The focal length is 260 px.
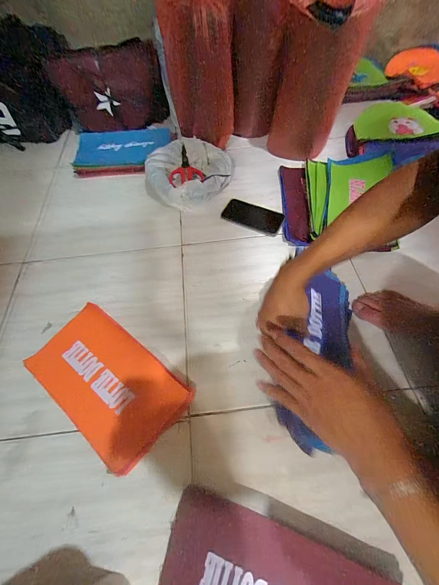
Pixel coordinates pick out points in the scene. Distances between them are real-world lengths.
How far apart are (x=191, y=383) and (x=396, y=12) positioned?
1.350 m

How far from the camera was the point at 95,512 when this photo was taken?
39.3 cm

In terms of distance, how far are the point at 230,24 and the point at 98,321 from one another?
0.636m

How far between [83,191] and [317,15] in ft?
2.367

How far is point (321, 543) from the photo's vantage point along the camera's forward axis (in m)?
0.359

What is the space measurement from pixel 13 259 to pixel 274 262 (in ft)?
2.168

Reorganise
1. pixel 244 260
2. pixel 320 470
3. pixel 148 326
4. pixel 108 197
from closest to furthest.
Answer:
pixel 320 470
pixel 148 326
pixel 244 260
pixel 108 197

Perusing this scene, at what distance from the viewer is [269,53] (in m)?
0.610

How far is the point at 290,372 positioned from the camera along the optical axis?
293mm

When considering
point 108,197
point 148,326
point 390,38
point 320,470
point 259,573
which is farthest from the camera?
point 390,38

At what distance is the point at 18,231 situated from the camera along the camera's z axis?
2.328 feet

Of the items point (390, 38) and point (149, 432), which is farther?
point (390, 38)

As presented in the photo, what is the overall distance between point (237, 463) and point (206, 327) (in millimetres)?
242

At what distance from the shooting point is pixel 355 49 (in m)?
0.703

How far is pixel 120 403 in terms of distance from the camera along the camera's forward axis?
45.3 centimetres

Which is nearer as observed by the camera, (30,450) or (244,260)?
(30,450)

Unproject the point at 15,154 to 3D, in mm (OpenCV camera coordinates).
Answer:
(-731, -494, 931)

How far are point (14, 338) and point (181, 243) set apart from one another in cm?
42.1

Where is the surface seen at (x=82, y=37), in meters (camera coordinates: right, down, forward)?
(-0.377, -0.703, 0.716)

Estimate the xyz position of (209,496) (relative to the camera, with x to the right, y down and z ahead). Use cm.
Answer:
(-1.5, 31.1, 39.5)

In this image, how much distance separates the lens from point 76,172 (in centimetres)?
81.0

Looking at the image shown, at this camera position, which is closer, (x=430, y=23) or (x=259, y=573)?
(x=259, y=573)

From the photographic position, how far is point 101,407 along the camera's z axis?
1.486 feet
